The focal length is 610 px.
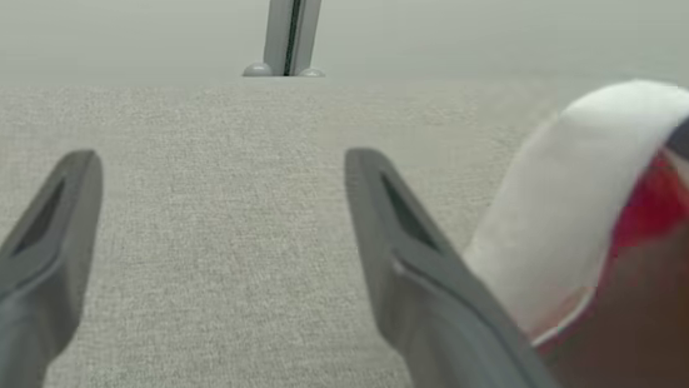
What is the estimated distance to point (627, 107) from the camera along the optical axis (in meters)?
0.14

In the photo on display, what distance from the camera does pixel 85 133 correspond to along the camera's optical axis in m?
0.34

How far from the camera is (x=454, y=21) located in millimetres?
804

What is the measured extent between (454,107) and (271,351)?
27.2cm

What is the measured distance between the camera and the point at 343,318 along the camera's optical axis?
25.6cm

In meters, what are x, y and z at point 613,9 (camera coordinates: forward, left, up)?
(0.847, -0.356, 0.248)

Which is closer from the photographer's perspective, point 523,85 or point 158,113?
point 158,113

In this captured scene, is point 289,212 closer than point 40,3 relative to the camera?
Yes

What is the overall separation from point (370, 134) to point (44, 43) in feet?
1.62

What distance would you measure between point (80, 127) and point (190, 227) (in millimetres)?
119

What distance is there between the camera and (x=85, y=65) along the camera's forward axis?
698mm

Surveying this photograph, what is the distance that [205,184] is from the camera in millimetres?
314

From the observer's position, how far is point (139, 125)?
36.0 centimetres

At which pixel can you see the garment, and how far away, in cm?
(588,195), 14.4 cm

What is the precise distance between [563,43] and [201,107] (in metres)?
0.62

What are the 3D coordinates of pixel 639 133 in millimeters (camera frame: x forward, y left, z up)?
(139, -62, 14)

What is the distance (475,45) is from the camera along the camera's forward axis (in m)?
0.83

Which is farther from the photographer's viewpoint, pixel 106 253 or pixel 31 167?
pixel 31 167
